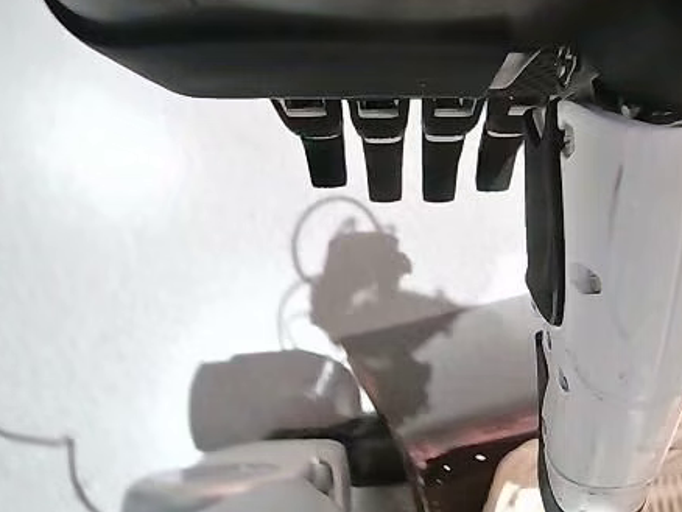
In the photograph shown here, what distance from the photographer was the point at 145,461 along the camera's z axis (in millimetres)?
524

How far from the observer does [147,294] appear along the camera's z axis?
540 mm

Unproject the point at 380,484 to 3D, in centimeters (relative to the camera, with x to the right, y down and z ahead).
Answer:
(4.2, 23.4, 53.0)

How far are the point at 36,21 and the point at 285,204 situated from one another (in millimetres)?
313

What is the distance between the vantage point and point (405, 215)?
55.6cm

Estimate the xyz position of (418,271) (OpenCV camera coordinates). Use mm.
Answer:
(85, 17, 552)

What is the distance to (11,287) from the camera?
1.764 ft

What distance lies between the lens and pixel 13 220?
0.544 metres

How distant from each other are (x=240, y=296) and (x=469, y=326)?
0.801 ft

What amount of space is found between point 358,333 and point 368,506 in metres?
0.173

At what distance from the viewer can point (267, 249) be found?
0.550 metres

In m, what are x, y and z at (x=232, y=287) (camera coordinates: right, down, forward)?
(-0.108, 0.031, 0.545)

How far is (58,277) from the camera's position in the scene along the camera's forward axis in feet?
1.769

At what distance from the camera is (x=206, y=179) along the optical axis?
21.76 inches

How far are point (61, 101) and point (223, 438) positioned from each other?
376mm

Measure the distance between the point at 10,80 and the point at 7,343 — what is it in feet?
0.855

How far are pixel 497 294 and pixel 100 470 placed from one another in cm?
42.7

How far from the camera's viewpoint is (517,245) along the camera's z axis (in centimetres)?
55.4
